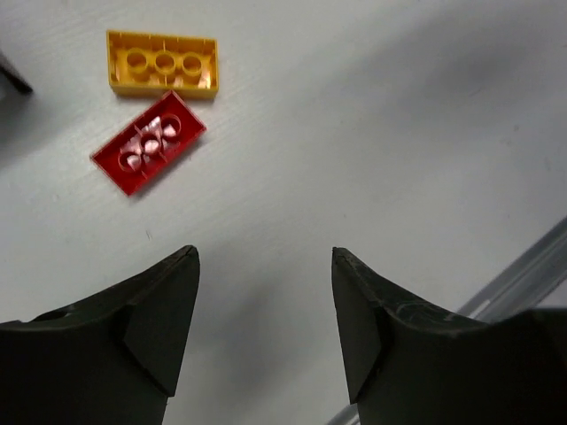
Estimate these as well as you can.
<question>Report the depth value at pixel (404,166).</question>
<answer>11.2 inches.</answer>
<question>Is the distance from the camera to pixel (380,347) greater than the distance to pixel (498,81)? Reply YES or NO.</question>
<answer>NO.</answer>
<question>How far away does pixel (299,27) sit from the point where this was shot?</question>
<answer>10.0 inches.</answer>
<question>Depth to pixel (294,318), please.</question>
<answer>10.4 inches.</answer>
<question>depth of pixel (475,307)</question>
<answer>12.4 inches.</answer>
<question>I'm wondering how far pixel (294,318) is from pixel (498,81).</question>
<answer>10.8 inches.</answer>
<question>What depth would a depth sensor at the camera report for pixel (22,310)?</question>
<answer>8.4 inches.</answer>
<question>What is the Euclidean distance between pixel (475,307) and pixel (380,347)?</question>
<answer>11.5 inches.</answer>
